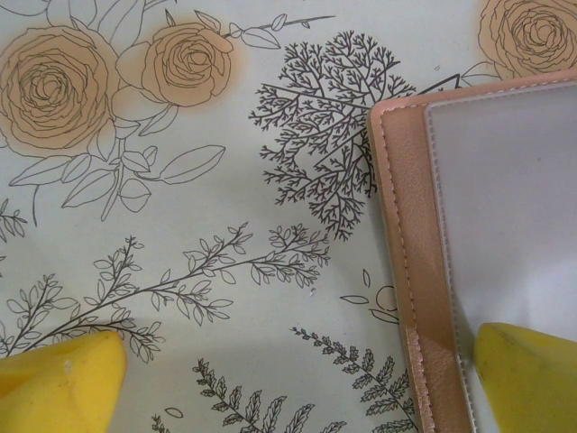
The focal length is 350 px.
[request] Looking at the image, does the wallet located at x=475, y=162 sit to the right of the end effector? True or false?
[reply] true
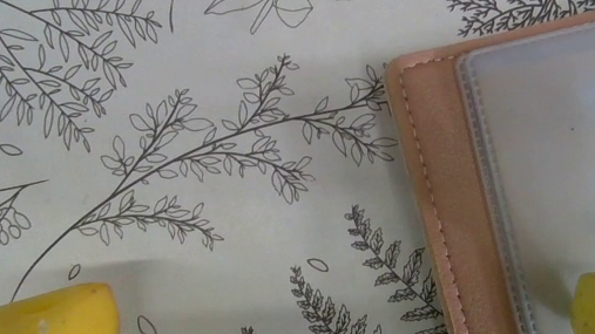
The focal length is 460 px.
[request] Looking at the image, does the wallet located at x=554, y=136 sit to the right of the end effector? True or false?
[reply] true
